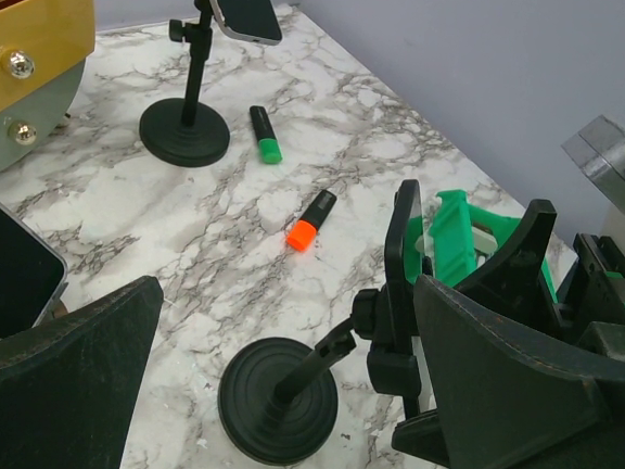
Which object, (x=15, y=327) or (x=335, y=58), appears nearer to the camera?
(x=15, y=327)

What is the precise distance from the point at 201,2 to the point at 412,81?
50.1 centimetres

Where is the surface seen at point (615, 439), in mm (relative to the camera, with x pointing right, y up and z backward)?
(41, -27, -57)

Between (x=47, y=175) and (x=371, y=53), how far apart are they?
2.051 ft

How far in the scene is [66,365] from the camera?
9.0 centimetres

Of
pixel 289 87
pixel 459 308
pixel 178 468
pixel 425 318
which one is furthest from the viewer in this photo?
pixel 289 87

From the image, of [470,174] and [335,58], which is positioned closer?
[470,174]

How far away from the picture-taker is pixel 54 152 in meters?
0.463

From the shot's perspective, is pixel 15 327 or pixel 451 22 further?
pixel 451 22

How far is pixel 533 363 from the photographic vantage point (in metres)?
0.075

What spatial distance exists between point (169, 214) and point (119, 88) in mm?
213

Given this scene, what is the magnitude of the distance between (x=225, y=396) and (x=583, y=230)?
0.646 meters

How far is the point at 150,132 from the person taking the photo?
508mm

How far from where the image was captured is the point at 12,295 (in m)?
0.288

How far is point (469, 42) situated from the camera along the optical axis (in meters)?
0.702

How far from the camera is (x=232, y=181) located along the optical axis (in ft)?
1.734

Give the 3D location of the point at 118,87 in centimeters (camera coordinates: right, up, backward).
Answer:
(-25.7, 19.5, -55.5)

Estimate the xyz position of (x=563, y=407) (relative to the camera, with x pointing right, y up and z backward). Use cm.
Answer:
(3.8, -2.6, -6.5)

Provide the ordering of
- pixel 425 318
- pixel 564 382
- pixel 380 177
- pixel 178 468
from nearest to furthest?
pixel 564 382
pixel 425 318
pixel 178 468
pixel 380 177

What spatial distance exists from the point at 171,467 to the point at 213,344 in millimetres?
107

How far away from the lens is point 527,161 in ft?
2.361

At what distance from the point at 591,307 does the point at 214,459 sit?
0.992 ft

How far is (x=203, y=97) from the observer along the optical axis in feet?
1.971
